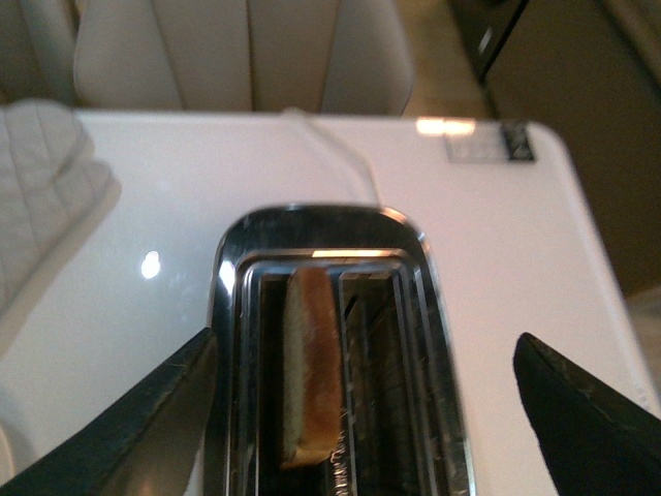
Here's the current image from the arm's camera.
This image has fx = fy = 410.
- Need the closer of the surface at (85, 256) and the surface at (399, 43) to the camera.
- The surface at (85, 256).
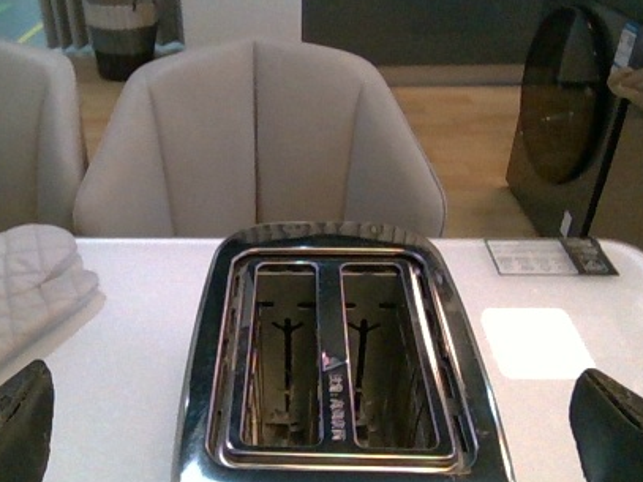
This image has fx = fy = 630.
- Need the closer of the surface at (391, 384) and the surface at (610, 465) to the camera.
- The surface at (610, 465).
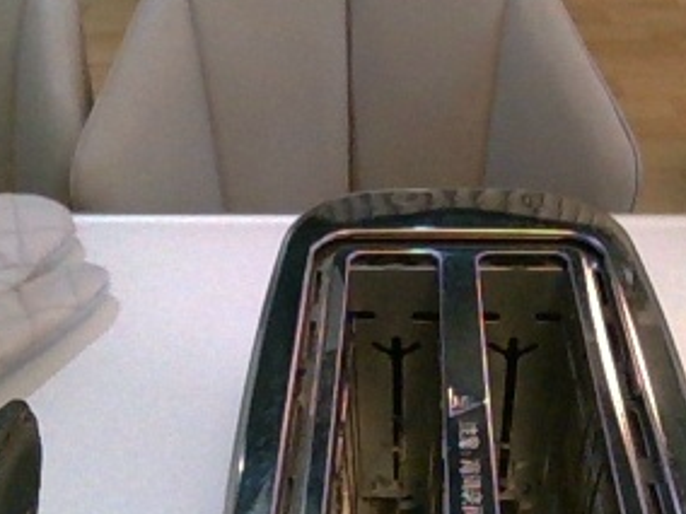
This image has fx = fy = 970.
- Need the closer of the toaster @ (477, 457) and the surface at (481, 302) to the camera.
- The toaster @ (477, 457).
